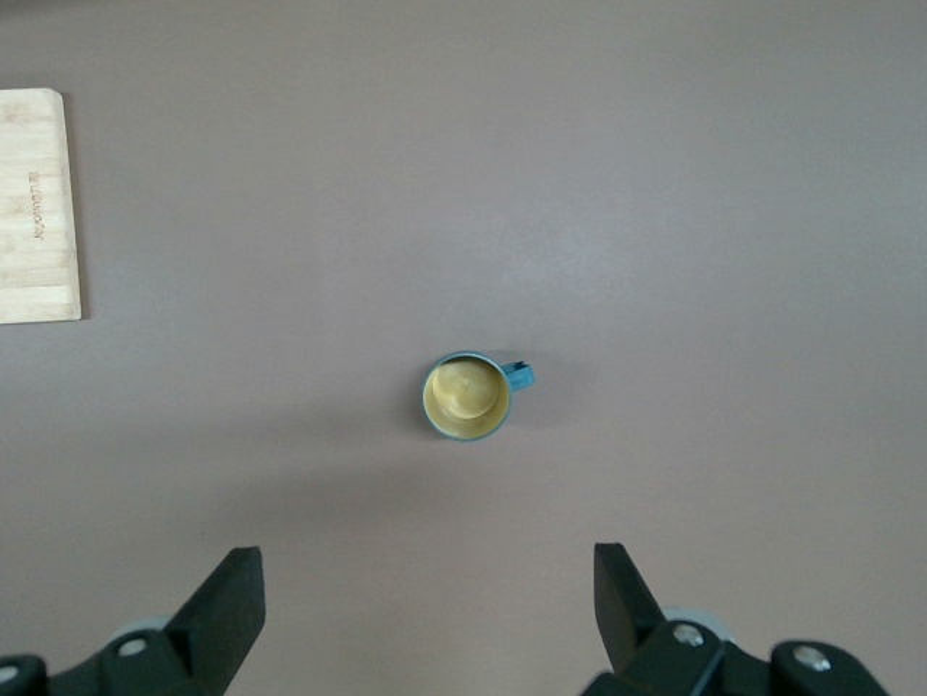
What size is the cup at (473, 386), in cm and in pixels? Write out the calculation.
True size: about 9.0 cm
Endpoints: (439, 432), (492, 362)
Size in the image = sqrt((492 - 439)^2 + (432 - 362)^2) = 88 px
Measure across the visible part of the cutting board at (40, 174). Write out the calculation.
True size: about 24.0 cm
Endpoints: (40, 89), (40, 321)
Size in the image = 321 - 89 = 232 px
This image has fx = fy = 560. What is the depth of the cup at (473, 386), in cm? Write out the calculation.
Depth = focal length * true size / size in the image = 560 * 9.0 / 88 = 57.3 cm
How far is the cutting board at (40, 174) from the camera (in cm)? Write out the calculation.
Depth = focal length * true size / size in the image = 560 * 24.0 / 232 = 57.9 cm
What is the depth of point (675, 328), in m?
0.599
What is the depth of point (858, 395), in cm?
60.3
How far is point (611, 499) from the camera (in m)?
0.610
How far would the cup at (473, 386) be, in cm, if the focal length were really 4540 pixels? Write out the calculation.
Depth = focal length * true size / size in the image = 4540 * 9.0 / 88 = 464.3 cm
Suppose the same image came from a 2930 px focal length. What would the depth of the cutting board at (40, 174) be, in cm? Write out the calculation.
Depth = focal length * true size / size in the image = 2930 * 24.0 / 232 = 303.1 cm
